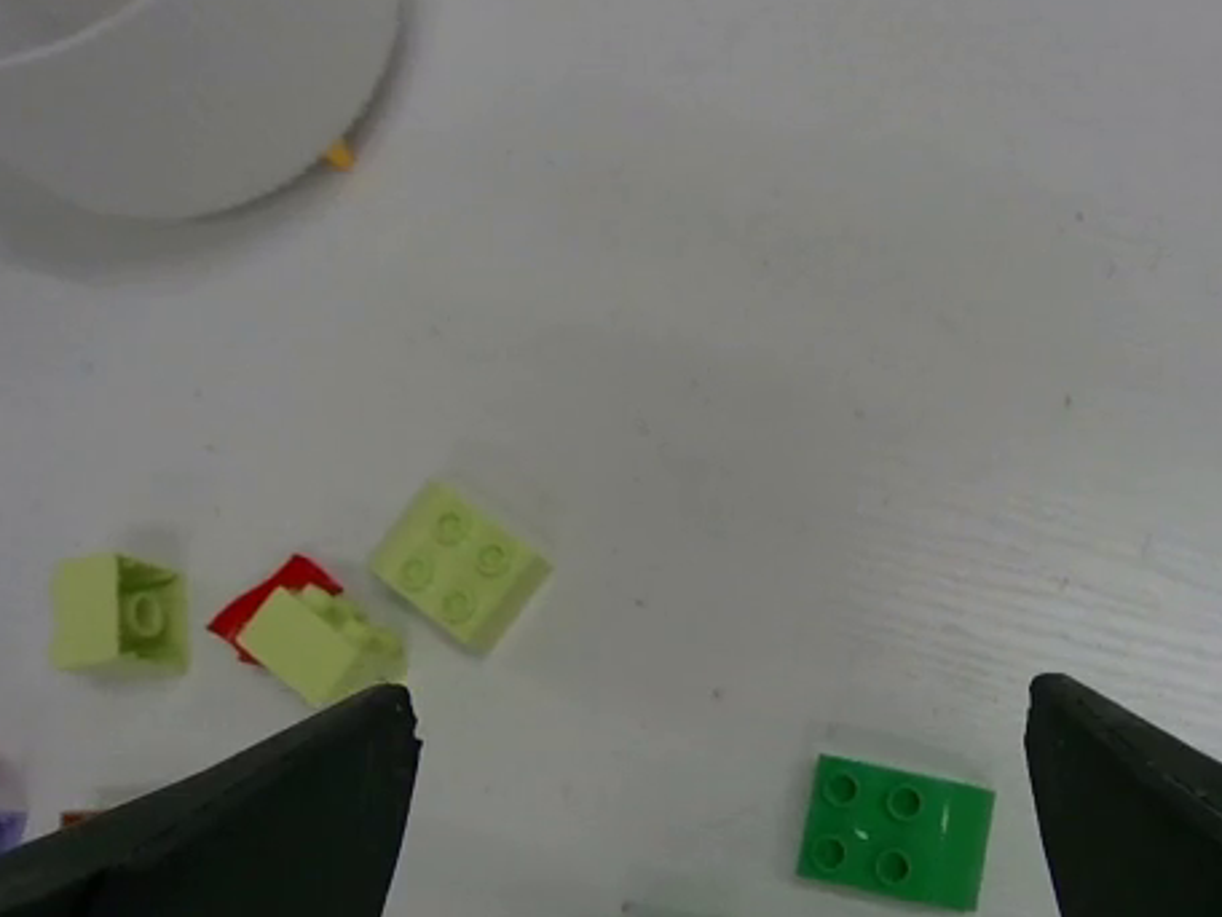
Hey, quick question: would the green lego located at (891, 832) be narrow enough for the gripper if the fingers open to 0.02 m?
No.
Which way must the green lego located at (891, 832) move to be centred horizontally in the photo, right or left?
Left.
